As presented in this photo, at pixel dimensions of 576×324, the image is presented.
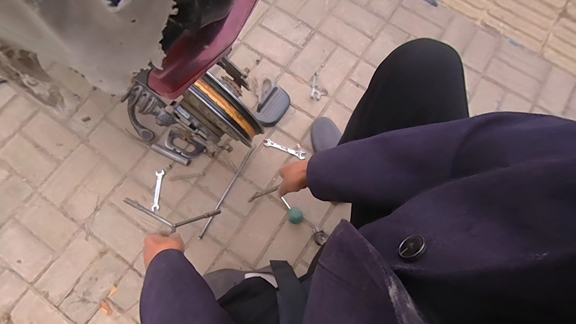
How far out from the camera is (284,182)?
52.2 centimetres

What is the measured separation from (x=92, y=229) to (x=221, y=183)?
0.424m

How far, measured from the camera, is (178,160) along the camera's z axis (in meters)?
0.794

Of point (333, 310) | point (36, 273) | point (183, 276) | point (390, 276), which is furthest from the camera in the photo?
point (36, 273)

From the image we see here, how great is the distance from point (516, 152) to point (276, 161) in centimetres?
63.9

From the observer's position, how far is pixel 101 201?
2.587 ft

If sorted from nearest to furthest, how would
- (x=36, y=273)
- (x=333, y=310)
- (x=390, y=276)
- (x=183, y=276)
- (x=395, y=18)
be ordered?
1. (x=390, y=276)
2. (x=333, y=310)
3. (x=183, y=276)
4. (x=36, y=273)
5. (x=395, y=18)

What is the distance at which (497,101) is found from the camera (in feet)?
3.036

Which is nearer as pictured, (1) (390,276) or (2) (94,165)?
(1) (390,276)

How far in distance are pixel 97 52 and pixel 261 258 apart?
74.6 centimetres

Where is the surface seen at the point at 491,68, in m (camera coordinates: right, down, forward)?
(0.785, -0.362, 0.938)

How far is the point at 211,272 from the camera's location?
2.425 feet

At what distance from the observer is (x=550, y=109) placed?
3.079ft

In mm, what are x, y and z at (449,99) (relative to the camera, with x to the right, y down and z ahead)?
(258, -99, 387)

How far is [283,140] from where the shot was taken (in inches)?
32.89

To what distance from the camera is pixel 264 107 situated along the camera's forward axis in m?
0.830

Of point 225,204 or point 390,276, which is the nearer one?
point 390,276

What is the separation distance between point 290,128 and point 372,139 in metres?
0.490

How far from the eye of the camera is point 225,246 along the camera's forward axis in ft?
2.480

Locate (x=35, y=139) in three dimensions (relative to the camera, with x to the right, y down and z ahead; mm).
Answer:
(-866, -77, 835)

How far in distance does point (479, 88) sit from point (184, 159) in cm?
111.9

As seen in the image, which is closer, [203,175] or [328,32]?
[203,175]

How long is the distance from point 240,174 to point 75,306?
2.015 ft
